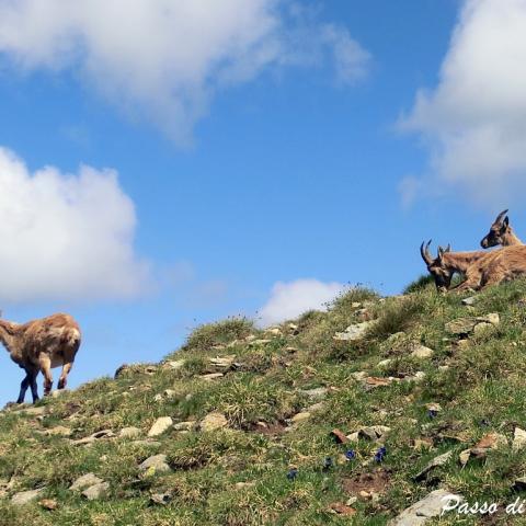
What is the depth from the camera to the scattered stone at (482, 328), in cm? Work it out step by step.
Opposite edges: (472, 333), (495, 321)
Physical size parallel to the image plane ≈ 48.7 cm
Size in pixels = √((495 − 472)² + (333 − 321)²) = 26 px
Focal length ≈ 740 px
Distance = focal length × physical size ÷ size in pixels = 740 × 48.7 ÷ 26 = 1386.1 cm
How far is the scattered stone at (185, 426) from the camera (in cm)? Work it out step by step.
Opposite edges: (172, 426), (194, 424)
Physical size parallel to the image plane ≈ 38.7 cm
Size in pixels = √((194 − 172)² + (426 − 424)²) = 22 px
Distance = focal length × physical size ÷ size in pixels = 740 × 38.7 ÷ 22 = 1301.7 cm
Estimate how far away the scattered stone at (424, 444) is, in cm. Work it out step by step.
Opposite edges: (413, 445), (432, 443)
Physical size parallel to the image plane ≈ 26.0 cm
Size in pixels = √((432 − 413)² + (445 − 443)²) = 19 px
Distance = focal length × physical size ÷ size in pixels = 740 × 26.0 ÷ 19 = 1012.6 cm
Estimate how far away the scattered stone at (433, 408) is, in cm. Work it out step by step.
Opposite edges: (425, 407), (441, 407)
Physical size parallel to the image plane ≈ 24.0 cm
Size in pixels = 441 − 425 = 16 px
Distance = focal length × physical size ÷ size in pixels = 740 × 24.0 ÷ 16 = 1110.0 cm
